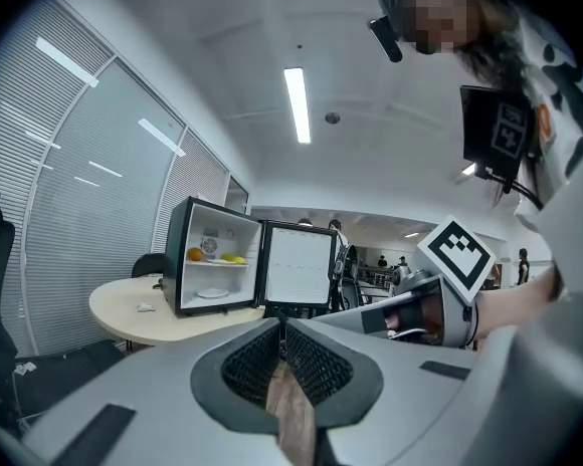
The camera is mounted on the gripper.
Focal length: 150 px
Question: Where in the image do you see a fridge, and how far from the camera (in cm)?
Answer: x=175, y=261, 49.0 cm

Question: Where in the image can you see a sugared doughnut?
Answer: No sugared doughnut visible

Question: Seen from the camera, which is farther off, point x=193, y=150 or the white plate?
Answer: Point x=193, y=150

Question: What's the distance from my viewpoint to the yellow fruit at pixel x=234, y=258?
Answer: 77.6 cm

